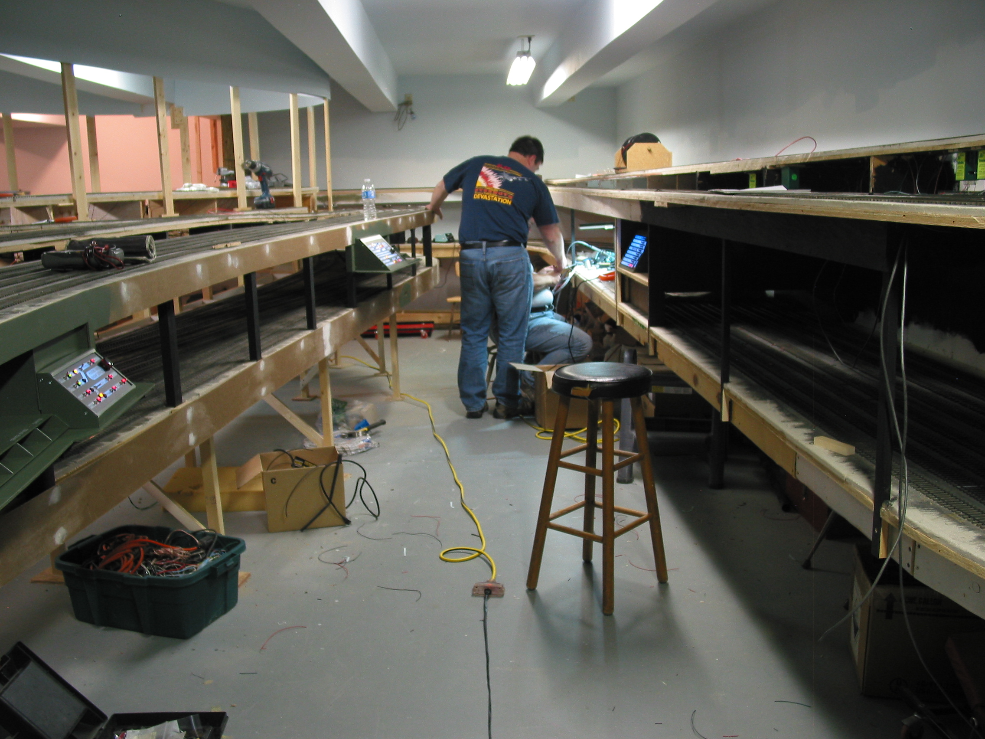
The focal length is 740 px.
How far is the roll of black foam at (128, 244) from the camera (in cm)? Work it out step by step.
Endpoints: (66, 248), (155, 248)
Real size ≈ 25.8 cm
Size in the image = 155 - 66 = 89 px
Depth = focal length × real size / size in the image = 740 × 25.8 / 89 = 214.5 cm
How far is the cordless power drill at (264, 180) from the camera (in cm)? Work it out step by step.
Endpoints: (255, 160), (269, 208)
Real size ≈ 35.4 cm
Size in the image = √((269 - 255)² + (208 - 160)²) = 50 px
Depth = focal length × real size / size in the image = 740 × 35.4 / 50 = 523.9 cm
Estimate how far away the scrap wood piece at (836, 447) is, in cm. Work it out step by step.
Endpoints: (813, 438), (855, 453)
Real size ≈ 11.2 cm
Size in the image = √((855 - 813)² + (453 - 438)²) = 45 px
Depth = focal length × real size / size in the image = 740 × 11.2 / 45 = 184.2 cm
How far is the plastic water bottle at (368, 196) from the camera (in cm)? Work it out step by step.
Endpoints: (367, 178), (369, 219)
Real size ≈ 29.5 cm
Size in the image = √((369 - 367)² + (219 - 178)²) = 41 px
Depth = focal length × real size / size in the image = 740 × 29.5 / 41 = 532.4 cm
